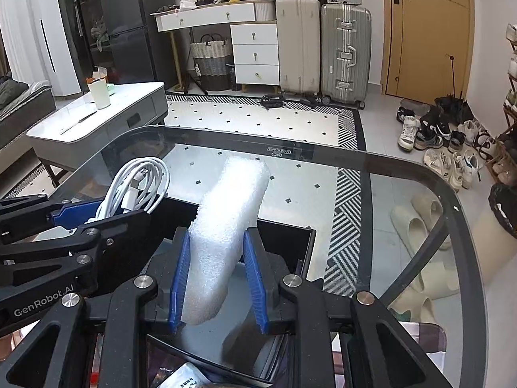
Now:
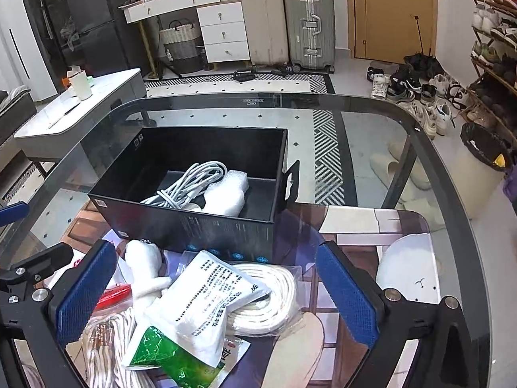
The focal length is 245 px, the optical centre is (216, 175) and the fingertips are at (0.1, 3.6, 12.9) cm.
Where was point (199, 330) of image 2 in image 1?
out of view
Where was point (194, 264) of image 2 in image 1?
[175, 379]
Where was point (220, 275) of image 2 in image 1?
out of view
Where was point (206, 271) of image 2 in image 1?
out of view
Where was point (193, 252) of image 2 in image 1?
[178, 360]
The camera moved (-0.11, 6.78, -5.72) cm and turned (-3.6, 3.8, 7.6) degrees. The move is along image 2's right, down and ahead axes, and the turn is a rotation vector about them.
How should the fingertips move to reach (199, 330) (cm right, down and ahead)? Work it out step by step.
Match in image 1: out of view, so can't triangulate
Depth ≈ 14.6 cm
Right of the camera ≈ -1.2 cm
Down from the camera ≈ 10.9 cm
From the fingertips = (right, down, depth) − fingertips = (-1.2, 10.9, 14.6) − (0.1, 3.6, 12.9) = (-1.3, 7.3, 1.7) cm
Between the fingers? no
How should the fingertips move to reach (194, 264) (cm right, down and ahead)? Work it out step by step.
Match in image 1: (175, 379)
Lens distortion: too large to triangulate
Depth ≈ 19.4 cm
Right of the camera ≈ -1.8 cm
Down from the camera ≈ 7.4 cm
From the fingertips = (right, down, depth) − fingertips = (-1.8, 7.4, 19.4) − (0.1, 3.6, 12.9) = (-1.9, 3.8, 6.5) cm
Between the fingers? no
